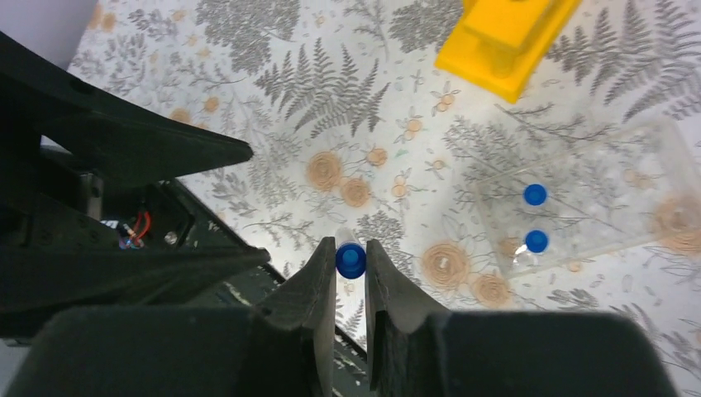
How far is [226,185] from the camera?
406mm

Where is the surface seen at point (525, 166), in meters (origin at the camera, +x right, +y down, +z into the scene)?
(0.139, -0.029, 0.289)

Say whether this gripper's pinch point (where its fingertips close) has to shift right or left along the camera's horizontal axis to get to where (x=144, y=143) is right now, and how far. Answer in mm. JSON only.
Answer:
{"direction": "left", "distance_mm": 100}

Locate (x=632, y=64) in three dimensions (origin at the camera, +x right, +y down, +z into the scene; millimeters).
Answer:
(209, -104, 265)

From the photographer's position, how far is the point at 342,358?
338mm

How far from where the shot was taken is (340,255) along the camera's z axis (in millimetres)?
132

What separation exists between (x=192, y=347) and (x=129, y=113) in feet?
0.54

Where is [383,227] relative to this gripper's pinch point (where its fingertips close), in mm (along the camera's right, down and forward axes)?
(29, 4, 182)

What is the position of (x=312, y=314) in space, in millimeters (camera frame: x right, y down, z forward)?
(-8, 23, 72)

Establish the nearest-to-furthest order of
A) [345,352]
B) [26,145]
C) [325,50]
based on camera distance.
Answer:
[26,145] → [345,352] → [325,50]

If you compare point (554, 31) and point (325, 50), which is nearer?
point (554, 31)

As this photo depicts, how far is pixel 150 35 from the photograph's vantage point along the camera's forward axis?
0.47 meters

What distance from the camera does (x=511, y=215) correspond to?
0.953 feet

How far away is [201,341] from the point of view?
3.2 centimetres

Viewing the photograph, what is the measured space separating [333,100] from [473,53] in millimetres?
137

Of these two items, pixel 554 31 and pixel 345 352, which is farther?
pixel 345 352

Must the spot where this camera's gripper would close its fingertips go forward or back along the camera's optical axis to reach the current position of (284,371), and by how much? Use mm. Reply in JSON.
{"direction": "back", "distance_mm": 97}

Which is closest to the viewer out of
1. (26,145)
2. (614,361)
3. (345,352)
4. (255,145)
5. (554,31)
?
(614,361)

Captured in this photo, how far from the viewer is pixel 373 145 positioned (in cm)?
34.0

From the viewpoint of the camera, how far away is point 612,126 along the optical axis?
0.876ft

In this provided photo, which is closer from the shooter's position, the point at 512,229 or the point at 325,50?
the point at 512,229

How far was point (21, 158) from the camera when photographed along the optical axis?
0.14m

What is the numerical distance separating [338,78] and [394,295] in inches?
12.28

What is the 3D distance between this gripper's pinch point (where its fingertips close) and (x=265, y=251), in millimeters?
48

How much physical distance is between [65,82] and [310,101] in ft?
0.79

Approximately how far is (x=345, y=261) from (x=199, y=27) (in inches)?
16.97

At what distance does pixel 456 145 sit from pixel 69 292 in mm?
278
